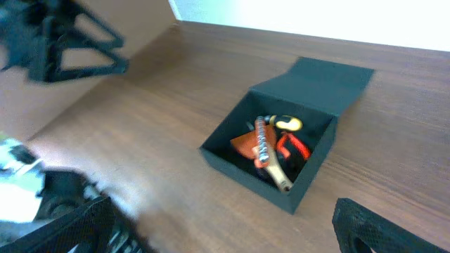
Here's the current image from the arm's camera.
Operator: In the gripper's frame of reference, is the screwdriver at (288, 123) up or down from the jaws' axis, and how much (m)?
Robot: Down 0.122 metres
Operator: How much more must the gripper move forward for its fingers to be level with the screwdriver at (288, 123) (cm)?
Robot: 36.6 centimetres
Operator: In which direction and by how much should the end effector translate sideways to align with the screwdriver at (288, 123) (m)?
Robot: Right 0.135 metres
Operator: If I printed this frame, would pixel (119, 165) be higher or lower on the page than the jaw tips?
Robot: Higher
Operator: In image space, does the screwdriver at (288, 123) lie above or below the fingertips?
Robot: Above
